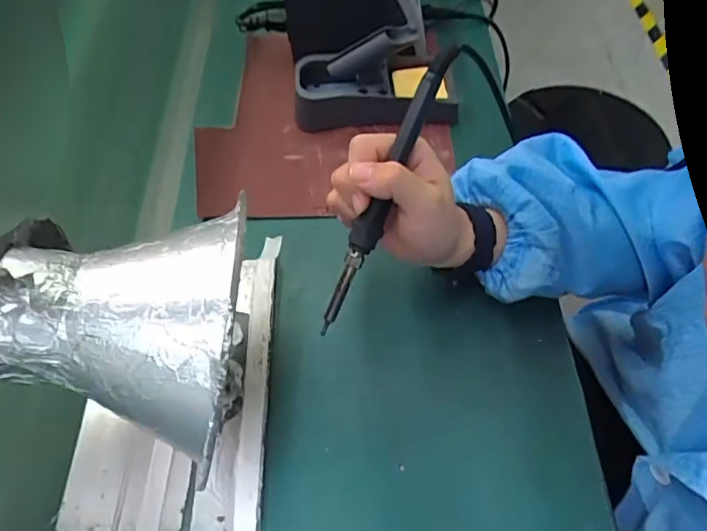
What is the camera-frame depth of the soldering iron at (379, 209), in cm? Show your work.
Edge pixels: (457, 46), (321, 333)
Physical span parallel to the image plane: about 20.9 cm
Span in pixels = sqrt((457 - 321)^2 + (333 - 46)^2) = 318 px
Focal length: about 500 px
Depth = focal length * physical span / span in pixels = 500 * 20.9 / 318 = 32.9 cm
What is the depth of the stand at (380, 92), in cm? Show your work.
Edge pixels: (295, 95), (453, 85)
Physical span parallel to the image plane: about 16.0 cm
Span in pixels = sqrt((453 - 295)^2 + (95 - 85)^2) = 158 px
Depth = focal length * physical span / span in pixels = 500 * 16.0 / 158 = 50.6 cm
